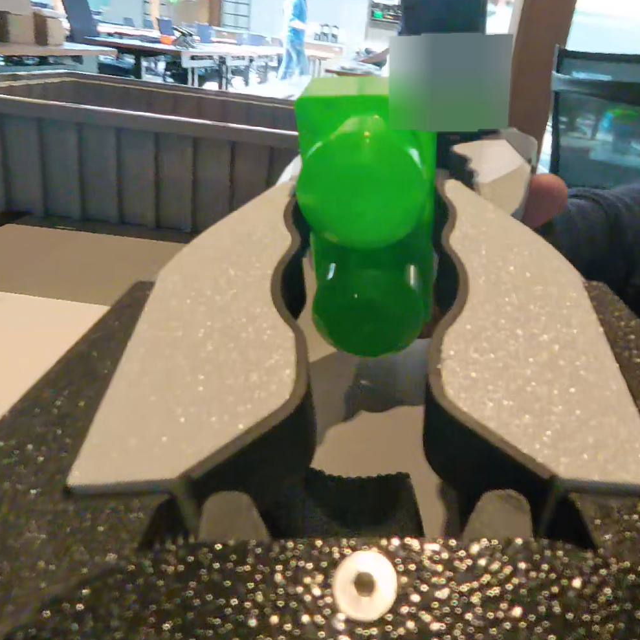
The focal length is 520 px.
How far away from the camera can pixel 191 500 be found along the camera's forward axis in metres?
0.069

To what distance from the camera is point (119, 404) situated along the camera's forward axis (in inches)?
3.01

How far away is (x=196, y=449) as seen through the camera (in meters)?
0.070

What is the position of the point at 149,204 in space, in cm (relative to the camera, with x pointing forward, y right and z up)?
(46.0, -14.6, 10.5)

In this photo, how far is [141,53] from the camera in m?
3.565

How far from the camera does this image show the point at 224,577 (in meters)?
0.055

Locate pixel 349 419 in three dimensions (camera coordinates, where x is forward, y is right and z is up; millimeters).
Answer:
(270, 17, -46)

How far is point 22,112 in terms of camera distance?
417mm

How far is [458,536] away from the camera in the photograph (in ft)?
0.704

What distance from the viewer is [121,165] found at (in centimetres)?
44.5

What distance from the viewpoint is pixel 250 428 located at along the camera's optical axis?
0.236 feet

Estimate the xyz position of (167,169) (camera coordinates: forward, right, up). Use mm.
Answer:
(442, -128, 132)
